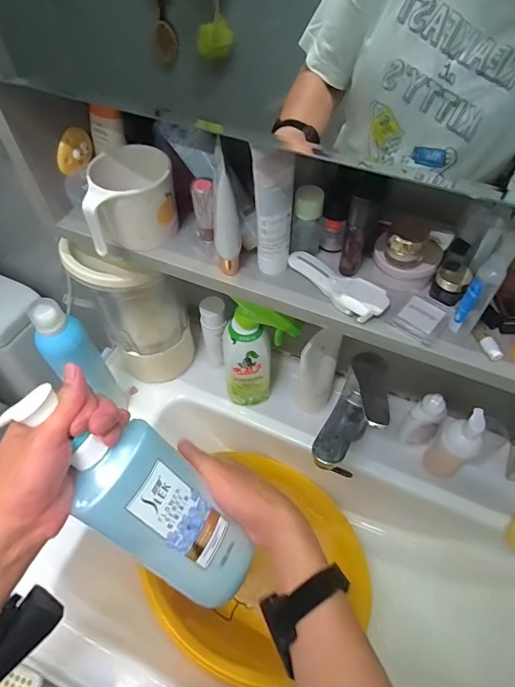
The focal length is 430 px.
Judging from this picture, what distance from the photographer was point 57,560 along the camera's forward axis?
536 mm

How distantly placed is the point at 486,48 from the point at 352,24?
0.189 meters

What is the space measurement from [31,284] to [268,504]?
29.39 inches

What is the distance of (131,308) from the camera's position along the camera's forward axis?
624 millimetres

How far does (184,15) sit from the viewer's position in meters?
1.638

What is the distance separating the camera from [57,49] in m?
1.796

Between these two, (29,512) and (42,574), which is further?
(42,574)

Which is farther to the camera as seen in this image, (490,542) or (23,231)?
(23,231)

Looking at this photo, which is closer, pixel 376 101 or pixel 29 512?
pixel 29 512

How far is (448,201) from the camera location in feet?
1.248

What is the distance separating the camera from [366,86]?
0.632 meters

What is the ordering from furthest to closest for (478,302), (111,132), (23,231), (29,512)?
(23,231), (111,132), (478,302), (29,512)

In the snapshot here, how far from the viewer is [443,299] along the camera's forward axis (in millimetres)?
379

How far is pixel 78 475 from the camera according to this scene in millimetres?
334

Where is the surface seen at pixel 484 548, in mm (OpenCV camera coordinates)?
(303, 272, 576)

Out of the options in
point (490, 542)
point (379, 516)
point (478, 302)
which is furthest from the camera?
point (379, 516)

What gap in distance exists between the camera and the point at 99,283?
505mm

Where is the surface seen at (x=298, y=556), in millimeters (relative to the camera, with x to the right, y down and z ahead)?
(35, 185, 378)

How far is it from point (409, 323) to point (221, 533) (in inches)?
10.08

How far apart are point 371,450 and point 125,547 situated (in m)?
0.407

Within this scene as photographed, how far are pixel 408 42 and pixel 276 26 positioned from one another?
1322 mm

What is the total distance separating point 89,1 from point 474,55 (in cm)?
179.8

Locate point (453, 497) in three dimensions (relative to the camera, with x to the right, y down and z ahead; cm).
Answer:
(27.3, 21.4, 60.1)
